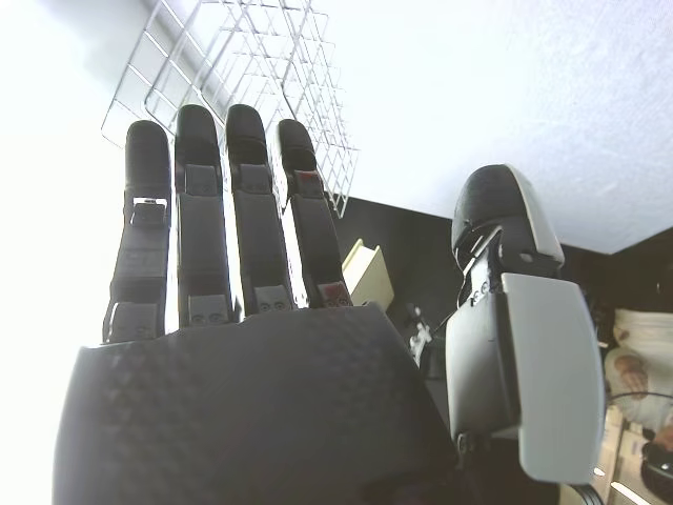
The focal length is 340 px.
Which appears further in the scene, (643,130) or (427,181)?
(427,181)

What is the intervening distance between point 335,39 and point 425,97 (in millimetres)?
100

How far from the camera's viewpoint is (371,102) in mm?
350

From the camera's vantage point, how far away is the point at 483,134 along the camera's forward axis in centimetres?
34.6

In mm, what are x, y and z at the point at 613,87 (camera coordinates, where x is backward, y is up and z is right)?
(-245, 142, 213)

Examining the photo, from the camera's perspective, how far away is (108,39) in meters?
0.28

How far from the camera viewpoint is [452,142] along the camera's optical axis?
0.38 meters

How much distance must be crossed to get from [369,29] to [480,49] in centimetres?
9.0

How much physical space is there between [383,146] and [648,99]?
259mm

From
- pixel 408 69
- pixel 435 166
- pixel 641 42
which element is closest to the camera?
pixel 641 42

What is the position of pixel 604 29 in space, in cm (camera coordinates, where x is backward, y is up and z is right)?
(-20.8, 16.1, 17.7)

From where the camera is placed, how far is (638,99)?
0.25 meters

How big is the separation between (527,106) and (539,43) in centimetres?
6.6

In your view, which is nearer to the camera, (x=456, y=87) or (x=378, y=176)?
(x=456, y=87)

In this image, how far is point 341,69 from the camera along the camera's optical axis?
31.8 cm

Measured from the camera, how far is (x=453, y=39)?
0.832 ft

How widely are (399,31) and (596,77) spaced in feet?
0.51

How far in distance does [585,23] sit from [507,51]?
5.2 centimetres

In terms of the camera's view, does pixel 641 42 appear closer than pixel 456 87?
Yes

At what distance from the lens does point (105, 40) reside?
0.28m

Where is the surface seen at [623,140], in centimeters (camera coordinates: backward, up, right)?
(-29.1, 11.9, 26.0)

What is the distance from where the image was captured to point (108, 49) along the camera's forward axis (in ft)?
0.94

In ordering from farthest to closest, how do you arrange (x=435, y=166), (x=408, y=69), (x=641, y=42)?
(x=435, y=166), (x=408, y=69), (x=641, y=42)
